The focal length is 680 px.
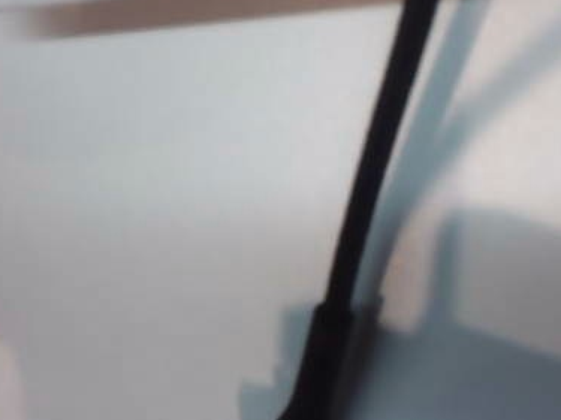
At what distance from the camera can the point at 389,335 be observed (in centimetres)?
9.3

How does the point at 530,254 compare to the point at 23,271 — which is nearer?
the point at 530,254

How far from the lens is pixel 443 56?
0.254 ft

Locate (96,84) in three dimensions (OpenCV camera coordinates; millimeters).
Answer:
(-28, -19, 107)

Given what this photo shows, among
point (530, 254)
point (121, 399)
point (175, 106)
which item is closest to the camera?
point (530, 254)

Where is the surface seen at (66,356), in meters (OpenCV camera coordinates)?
(-0.040, 0.028, 0.133)

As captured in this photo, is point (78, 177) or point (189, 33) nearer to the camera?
point (189, 33)

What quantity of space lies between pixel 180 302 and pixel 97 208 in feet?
0.07

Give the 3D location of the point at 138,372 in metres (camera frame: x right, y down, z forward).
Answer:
(-0.025, 0.029, 0.123)

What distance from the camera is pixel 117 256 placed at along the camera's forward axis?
11.7 cm

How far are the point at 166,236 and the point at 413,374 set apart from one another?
0.144ft

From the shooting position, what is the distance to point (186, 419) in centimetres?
12.0

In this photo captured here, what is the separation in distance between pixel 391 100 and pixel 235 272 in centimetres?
4.1

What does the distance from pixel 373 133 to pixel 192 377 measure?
0.194ft

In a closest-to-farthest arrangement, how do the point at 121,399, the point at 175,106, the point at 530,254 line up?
1. the point at 530,254
2. the point at 175,106
3. the point at 121,399

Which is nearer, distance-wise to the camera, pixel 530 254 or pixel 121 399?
pixel 530 254

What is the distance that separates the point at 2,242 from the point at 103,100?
0.138 feet

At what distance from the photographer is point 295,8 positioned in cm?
8.5

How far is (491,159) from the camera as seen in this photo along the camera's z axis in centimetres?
7.8

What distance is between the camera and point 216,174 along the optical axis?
0.329ft

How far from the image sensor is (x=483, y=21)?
0.07m

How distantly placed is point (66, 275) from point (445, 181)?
0.07 meters

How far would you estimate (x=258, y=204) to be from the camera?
9.8 cm
